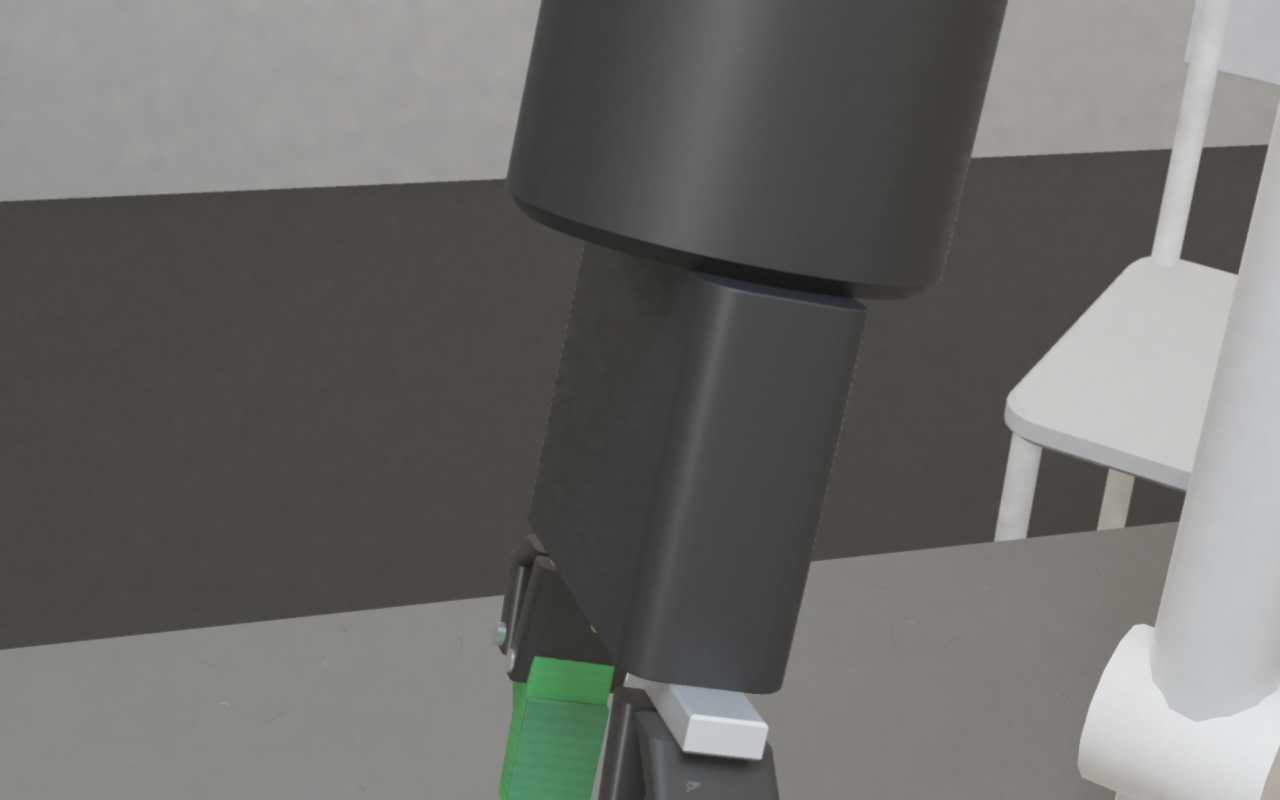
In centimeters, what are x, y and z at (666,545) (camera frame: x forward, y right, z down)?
(33.9, 0.4, 2.2)

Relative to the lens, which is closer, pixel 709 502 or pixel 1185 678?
pixel 709 502

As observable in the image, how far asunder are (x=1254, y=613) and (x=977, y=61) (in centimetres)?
45.7

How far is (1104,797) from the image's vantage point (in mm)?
957

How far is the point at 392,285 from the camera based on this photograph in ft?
10.485

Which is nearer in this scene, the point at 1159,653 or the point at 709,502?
the point at 709,502

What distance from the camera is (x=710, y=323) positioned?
0.333m

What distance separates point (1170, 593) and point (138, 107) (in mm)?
2757

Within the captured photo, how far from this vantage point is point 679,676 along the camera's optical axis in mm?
344

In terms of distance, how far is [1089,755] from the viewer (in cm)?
80.4

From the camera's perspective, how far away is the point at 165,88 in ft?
10.931

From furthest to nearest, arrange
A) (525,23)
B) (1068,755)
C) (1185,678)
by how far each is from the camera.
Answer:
(525,23)
(1068,755)
(1185,678)

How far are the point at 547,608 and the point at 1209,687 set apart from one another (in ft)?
1.385

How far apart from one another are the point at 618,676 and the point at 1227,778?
0.413 metres

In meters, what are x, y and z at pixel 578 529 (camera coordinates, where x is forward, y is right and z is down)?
(0.381, -0.010, 0.022)

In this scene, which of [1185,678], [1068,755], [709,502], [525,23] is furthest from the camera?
[525,23]

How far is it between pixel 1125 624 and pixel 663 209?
78.0cm

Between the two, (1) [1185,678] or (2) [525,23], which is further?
(2) [525,23]

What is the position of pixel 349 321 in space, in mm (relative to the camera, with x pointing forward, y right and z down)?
(3091, -394, -107)

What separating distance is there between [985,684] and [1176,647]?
0.247 meters

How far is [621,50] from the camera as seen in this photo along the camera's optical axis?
13.35 inches

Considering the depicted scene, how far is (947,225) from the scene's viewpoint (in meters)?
0.359

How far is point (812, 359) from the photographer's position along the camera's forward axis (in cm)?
33.6
